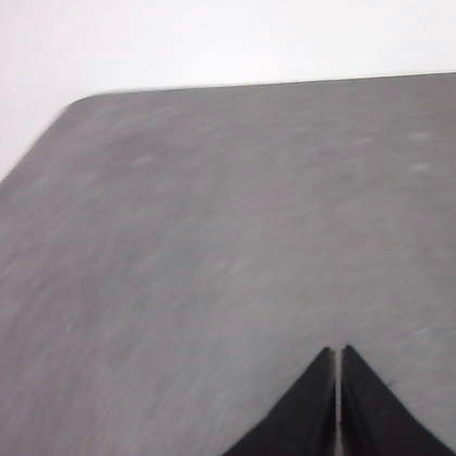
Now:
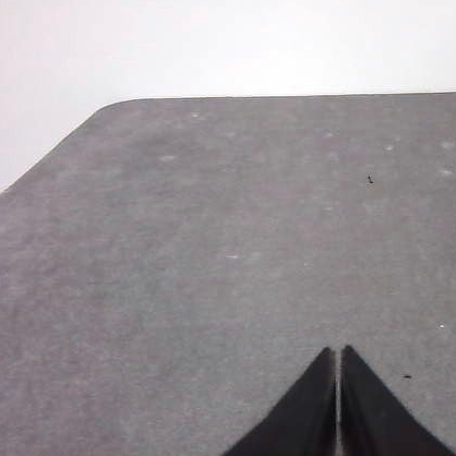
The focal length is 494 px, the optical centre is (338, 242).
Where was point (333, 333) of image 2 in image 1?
[319, 341]
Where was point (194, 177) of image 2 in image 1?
[173, 179]
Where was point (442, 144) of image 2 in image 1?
[413, 135]
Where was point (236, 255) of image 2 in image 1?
[221, 264]
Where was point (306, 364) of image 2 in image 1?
[296, 375]
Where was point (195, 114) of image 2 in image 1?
[168, 107]
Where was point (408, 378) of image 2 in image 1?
[393, 383]
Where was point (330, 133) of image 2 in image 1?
[305, 127]
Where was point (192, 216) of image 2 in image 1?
[174, 223]
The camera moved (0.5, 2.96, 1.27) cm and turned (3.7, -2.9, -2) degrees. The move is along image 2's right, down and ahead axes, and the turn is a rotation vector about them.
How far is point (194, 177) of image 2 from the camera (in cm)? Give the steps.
In image 1: (173, 179)
Lens distortion: small
With the camera's turn undone = (173, 179) rotated by (-3.7, 2.9, 2) degrees = (203, 207)
Disparity in y = 207 - 177 = 30 px
Pixels from centre = 207 - 242 = -35 px
Depth = (focal length × move down - pixels from centre × move ahead) / disparity = (494 × 2.96 - (-35) × 1.27) / 30 = (1462.24 - (-44.45)) / 30 = 1506.69 / 30 = 50.2 cm
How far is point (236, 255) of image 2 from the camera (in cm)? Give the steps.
In image 1: (221, 264)
Lens distortion: small
With the camera's turn undone = (221, 264) rotated by (-3.7, 2.9, 2) degrees = (245, 292)
Disparity in y = 292 - 255 = 37 px
Pixels from centre = 292 - 242 = 50 px
Depth = (focal length × move down - pixels from centre × move ahead) / disparity = (494 × 2.96 - 50 × 1.27) / 37 = (1462.24 - 63.5) / 37 = 1398.74 / 37 = 37.8 cm
